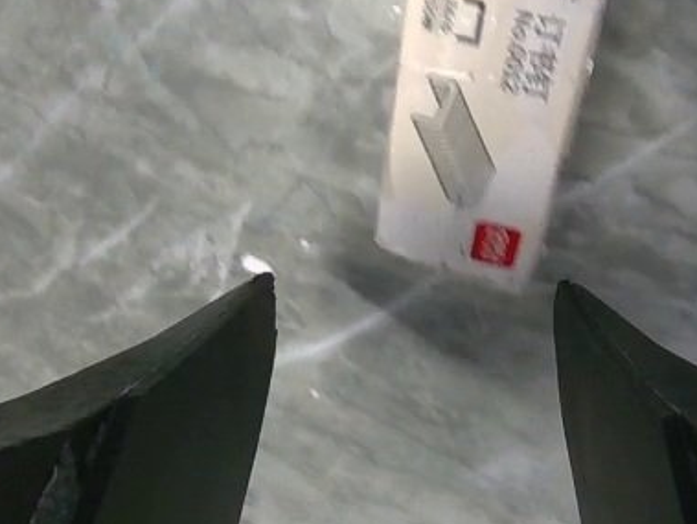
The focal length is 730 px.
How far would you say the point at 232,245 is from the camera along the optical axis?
0.175 metres

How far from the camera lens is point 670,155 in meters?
0.124

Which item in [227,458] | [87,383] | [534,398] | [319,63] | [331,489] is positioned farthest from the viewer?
[331,489]

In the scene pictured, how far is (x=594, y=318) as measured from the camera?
11.3 centimetres

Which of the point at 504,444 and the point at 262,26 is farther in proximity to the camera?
the point at 504,444

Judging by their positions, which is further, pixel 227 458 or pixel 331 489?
pixel 331 489

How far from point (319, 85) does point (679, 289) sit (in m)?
0.083

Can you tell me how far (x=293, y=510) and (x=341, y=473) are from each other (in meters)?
0.026

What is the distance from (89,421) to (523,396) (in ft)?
0.358

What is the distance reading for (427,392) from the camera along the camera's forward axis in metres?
0.176

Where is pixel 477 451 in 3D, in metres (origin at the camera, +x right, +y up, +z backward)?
(0.032, -0.047, -0.180)

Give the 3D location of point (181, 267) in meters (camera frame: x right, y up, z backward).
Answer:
(-0.041, -0.001, -0.185)

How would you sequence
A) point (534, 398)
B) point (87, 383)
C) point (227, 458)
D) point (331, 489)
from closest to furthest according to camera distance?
point (87, 383)
point (227, 458)
point (534, 398)
point (331, 489)

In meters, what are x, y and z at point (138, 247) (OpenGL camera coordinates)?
(-0.051, 0.004, -0.187)

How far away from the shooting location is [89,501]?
7.7 cm

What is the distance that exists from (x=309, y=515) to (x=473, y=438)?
0.212 ft

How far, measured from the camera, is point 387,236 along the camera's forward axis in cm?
14.0

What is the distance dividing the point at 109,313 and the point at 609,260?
133 mm

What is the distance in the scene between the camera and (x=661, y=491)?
75mm

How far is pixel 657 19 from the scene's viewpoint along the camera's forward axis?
0.114 metres

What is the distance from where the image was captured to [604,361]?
100 millimetres

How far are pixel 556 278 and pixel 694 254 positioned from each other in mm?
28

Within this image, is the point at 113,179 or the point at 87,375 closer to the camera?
the point at 87,375
